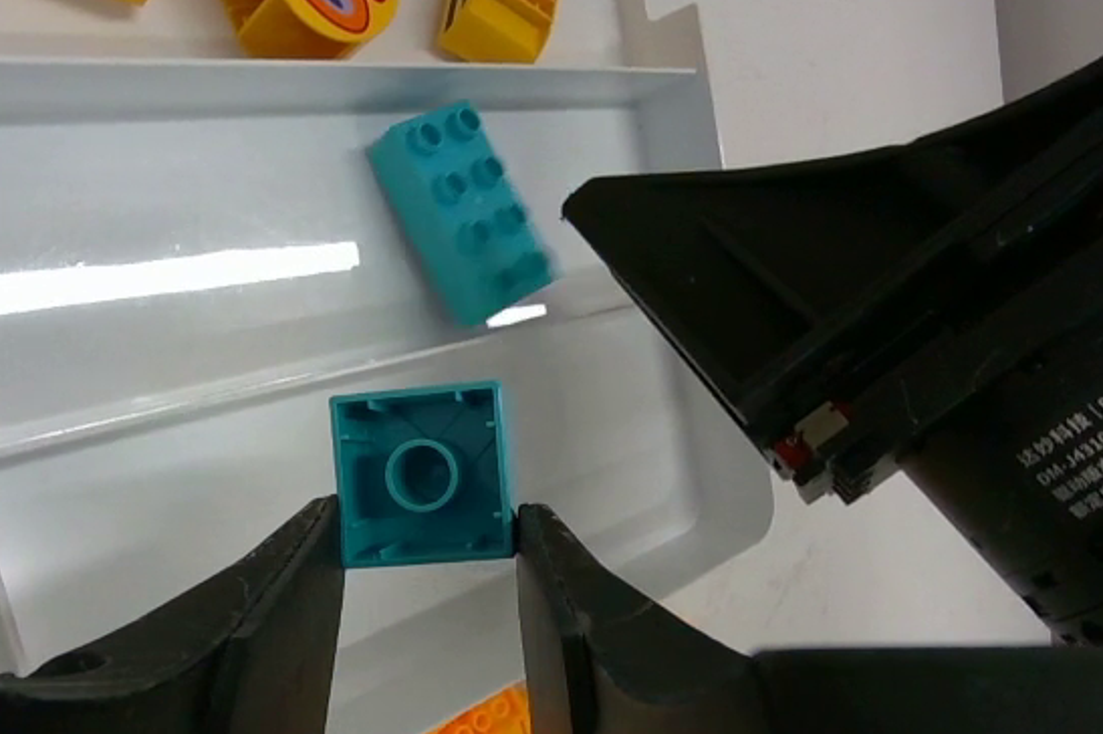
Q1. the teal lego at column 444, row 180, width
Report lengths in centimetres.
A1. 3.8

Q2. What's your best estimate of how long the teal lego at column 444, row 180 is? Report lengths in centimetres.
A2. 6.2

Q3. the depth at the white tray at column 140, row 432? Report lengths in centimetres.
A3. 20.8

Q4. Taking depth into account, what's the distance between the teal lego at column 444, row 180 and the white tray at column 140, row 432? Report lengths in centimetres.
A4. 11.4

